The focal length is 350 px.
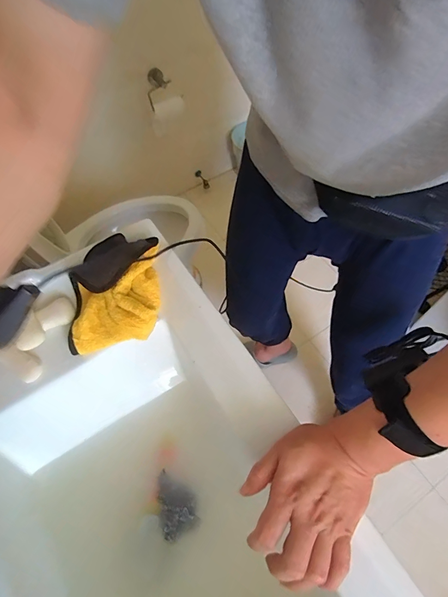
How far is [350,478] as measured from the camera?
340mm

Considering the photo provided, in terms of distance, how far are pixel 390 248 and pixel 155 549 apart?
21.83 inches

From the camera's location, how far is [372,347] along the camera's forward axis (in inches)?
24.78

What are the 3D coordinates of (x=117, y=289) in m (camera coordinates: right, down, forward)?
(-0.143, -0.012, 0.467)

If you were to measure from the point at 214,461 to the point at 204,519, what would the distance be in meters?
0.073

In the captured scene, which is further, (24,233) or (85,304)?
(85,304)

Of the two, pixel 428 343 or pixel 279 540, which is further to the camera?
pixel 428 343

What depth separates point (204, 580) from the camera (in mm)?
424

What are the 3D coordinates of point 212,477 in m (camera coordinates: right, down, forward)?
(-0.017, 0.256, 0.496)

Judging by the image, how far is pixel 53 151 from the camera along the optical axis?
298 mm

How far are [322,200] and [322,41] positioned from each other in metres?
0.276

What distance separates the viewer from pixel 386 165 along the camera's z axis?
12.04 inches

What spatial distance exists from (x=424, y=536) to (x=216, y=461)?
1.025m

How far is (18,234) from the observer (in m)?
0.331

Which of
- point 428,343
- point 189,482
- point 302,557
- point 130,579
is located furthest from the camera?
point 428,343

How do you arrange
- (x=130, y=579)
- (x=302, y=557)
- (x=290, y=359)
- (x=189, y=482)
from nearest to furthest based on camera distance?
(x=302, y=557), (x=130, y=579), (x=189, y=482), (x=290, y=359)

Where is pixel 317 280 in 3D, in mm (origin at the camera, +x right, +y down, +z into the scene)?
(244, -46, 905)

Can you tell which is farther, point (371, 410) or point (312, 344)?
point (312, 344)

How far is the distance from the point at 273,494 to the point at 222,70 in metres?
1.830

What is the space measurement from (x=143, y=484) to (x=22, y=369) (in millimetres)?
228

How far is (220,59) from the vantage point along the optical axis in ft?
5.312

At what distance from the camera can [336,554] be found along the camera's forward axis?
0.319 meters

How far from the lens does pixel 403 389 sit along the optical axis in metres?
0.316
